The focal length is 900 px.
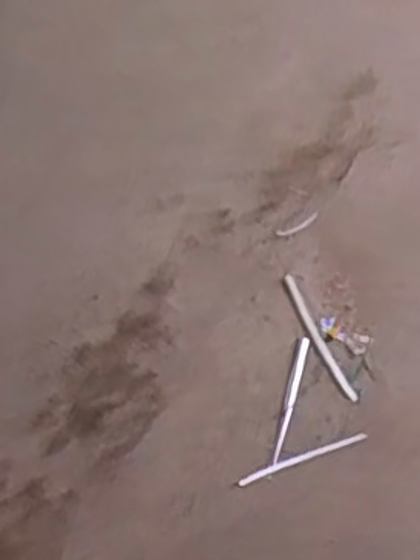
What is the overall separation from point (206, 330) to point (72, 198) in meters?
0.373

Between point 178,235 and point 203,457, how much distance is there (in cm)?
41.3

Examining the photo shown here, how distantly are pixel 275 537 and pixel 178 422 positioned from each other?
0.803ft

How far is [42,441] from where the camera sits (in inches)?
56.49

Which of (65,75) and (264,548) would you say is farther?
(65,75)

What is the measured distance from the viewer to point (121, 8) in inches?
73.49

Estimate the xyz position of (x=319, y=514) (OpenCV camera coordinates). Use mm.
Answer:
(167, 359, 1346)

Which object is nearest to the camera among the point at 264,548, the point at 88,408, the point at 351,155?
the point at 264,548

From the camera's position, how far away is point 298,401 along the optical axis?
1.441 metres

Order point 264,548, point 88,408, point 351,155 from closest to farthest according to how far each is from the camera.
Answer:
point 264,548
point 88,408
point 351,155

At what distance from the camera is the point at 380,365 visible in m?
1.437

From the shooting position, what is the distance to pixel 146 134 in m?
1.732

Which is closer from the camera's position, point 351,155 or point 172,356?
point 172,356

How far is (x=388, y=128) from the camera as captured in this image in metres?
1.665

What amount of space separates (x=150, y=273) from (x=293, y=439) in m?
0.395

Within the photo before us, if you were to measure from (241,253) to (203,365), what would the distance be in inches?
8.59

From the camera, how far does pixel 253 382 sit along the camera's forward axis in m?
1.470

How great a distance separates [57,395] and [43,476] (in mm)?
140

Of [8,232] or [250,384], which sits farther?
[8,232]

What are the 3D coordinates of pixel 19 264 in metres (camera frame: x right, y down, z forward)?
(-0.334, -0.024, 1.633)

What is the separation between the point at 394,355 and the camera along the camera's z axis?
1441mm

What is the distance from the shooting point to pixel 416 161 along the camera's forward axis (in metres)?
1.622

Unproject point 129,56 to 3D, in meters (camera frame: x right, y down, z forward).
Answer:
(-0.153, -0.430, 1.818)
